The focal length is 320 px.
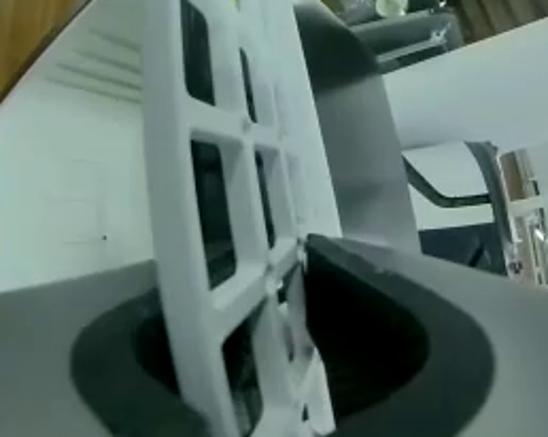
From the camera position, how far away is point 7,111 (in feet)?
1.259

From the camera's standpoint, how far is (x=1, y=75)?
16.02 inches

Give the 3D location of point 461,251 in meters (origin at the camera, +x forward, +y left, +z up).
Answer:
(1.191, -0.705, -0.167)

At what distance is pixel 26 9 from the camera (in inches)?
16.21

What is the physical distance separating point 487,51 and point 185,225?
1218 mm

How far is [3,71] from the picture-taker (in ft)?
1.340

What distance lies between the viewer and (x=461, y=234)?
117.7 cm

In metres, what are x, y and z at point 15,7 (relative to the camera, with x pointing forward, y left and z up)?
(0.397, 0.474, 0.320)

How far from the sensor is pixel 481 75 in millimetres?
967

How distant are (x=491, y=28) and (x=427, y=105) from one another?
1.832m

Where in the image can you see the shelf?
(213, 37)

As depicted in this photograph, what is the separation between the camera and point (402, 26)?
908 mm

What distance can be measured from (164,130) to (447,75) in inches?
47.70

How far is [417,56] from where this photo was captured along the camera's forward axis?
97.6 cm

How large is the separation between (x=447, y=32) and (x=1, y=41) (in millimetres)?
1222
